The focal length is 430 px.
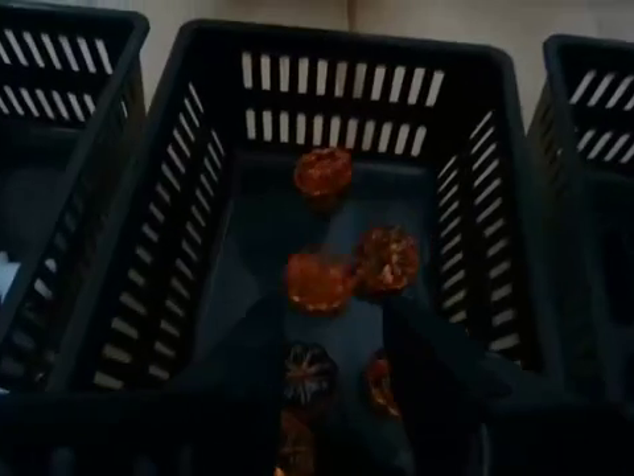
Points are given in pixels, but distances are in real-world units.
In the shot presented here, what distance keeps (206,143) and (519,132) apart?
0.350 feet

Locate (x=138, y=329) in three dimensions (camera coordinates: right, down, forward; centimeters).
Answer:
(-5.0, 2.6, 11.8)

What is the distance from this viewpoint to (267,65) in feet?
0.572

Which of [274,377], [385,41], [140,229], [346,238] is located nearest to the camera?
[274,377]

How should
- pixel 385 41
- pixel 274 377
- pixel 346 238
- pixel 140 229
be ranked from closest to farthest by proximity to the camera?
pixel 274 377 < pixel 140 229 < pixel 385 41 < pixel 346 238

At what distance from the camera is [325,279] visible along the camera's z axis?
15.1cm

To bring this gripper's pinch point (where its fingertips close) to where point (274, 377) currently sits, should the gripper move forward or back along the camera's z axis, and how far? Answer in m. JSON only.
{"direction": "back", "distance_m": 0.037}

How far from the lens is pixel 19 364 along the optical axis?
10.9 cm

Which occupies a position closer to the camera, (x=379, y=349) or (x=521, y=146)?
(x=521, y=146)

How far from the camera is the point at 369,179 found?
18.1 centimetres

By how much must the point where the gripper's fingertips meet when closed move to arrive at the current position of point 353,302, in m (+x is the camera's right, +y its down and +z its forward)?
(0.004, 0.003, 0.046)

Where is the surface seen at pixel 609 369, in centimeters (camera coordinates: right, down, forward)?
(6.7, 3.0, 9.7)

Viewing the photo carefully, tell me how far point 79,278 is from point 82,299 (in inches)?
1.35

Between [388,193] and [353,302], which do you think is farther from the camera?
[388,193]

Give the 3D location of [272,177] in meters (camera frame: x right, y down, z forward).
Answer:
(-0.019, -0.025, 0.180)

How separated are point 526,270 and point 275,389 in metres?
0.073

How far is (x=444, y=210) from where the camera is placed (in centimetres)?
16.6

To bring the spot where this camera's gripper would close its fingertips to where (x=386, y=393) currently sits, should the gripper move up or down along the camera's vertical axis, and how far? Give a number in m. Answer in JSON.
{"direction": "down", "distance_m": 0.029}

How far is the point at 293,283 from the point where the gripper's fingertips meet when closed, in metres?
0.046

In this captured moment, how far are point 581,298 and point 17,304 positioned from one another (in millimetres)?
143

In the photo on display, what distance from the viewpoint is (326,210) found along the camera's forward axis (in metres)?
0.172

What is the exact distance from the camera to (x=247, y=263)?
162 mm

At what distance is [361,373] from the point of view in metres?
0.144

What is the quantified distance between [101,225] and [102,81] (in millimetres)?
67

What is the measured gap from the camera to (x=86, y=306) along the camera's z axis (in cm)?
9.9

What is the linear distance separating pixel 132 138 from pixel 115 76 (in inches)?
0.94
